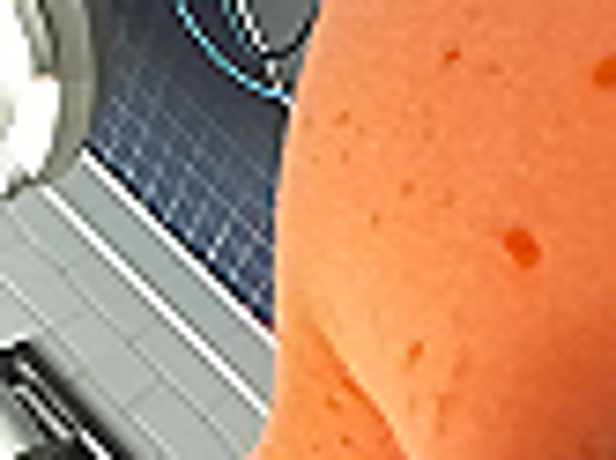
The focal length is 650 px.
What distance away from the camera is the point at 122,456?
909mm

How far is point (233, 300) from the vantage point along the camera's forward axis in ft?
3.593

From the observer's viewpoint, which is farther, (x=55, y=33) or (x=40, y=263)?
(x=40, y=263)

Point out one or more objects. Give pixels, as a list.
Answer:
- soft orange-red sponge [597, 166]

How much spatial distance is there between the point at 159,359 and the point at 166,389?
0.048 metres

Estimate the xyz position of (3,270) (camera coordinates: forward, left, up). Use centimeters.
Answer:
(101.3, 45.0, -6.0)

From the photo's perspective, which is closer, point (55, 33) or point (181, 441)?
point (55, 33)

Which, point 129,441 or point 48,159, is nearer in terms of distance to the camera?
point 48,159

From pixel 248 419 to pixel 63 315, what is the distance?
31.5 cm

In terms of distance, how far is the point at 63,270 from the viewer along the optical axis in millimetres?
1040

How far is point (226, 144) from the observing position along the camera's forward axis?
3.097ft

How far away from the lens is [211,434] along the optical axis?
959 mm

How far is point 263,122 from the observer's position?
882mm

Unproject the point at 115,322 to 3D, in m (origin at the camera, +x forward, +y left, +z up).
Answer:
(1.017, 0.289, -0.139)

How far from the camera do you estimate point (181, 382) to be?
992mm

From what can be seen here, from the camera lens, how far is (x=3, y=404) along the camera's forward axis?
0.878 metres

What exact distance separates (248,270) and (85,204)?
31.0cm

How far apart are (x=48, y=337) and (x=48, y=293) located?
7.4cm
